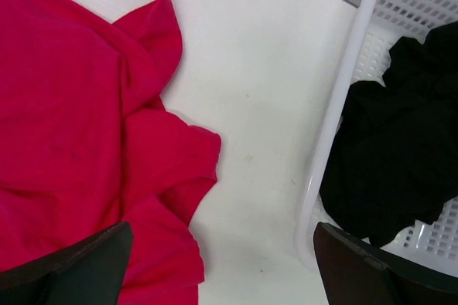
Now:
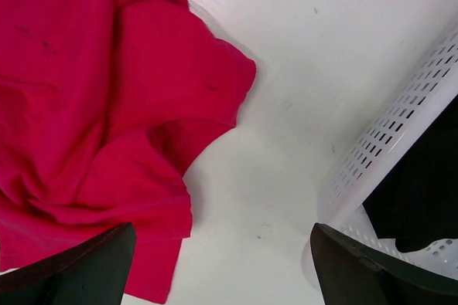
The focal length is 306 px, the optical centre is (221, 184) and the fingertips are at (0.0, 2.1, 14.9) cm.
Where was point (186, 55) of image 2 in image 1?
[171, 139]
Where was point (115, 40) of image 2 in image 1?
[122, 141]
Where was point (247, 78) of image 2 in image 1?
[216, 145]
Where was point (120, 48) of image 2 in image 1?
[126, 146]
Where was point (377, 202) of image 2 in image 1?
[339, 209]
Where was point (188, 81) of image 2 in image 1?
[176, 155]
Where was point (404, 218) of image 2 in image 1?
[364, 216]
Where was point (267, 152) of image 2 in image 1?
[246, 196]
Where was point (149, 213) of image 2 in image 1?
[167, 265]
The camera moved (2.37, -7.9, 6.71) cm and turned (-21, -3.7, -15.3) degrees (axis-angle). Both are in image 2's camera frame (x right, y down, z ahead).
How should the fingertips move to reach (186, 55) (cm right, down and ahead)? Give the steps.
In image 1: (171, 139)
Lens distortion: small
With the camera's turn undone = (171, 139) rotated by (21, 3.7, 15.3) degrees = (217, 3)
Disparity in y = 3 - 55 = -52 px
Pixels from centre = 3 - 184 = -181 px
Depth = (focal length × move down - pixels from centre × move ahead) / disparity = (306 × (-7.9) - (-181) × 6.71) / (-52) = (-2417.4 - (-1214.51)) / (-52) = -1202.89 / (-52) = 23.1 cm
Right of the camera = (x - centre x) × depth / focal length = (186 - 221) × 23.1 / 306 = -2.6 cm
Down from the camera = (y - centre y) × depth / focal length = (55 - 184) × 23.1 / 306 = -9.7 cm
Offset = (right, down, depth) - fingertips = (-2.6, -9.7, 23.1) - (0.0, 2.1, 14.9) = (-2.6, -11.8, 8.2) cm
Between the fingers? no
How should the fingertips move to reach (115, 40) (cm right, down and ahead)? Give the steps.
In image 1: (122, 141)
Lens distortion: small
With the camera's turn undone = (122, 141) rotated by (21, 3.7, 15.3) degrees = (163, -9)
Disparity in y = -9 - 40 = -49 px
Pixels from centre = -9 - 184 = -193 px
Depth = (focal length × move down - pixels from centre × move ahead) / disparity = (306 × (-7.9) - (-193) × 6.71) / (-49) = (-2417.4 - (-1295.03)) / (-49) = -1122.37 / (-49) = 22.9 cm
Right of the camera = (x - centre x) × depth / focal length = (115 - 221) × 22.9 / 306 = -7.9 cm
Down from the camera = (y - centre y) × depth / focal length = (40 - 184) × 22.9 / 306 = -10.8 cm
Offset = (right, down, depth) - fingertips = (-7.9, -10.8, 22.9) - (0.0, 2.1, 14.9) = (-7.9, -12.9, 8.0) cm
Between the fingers? no
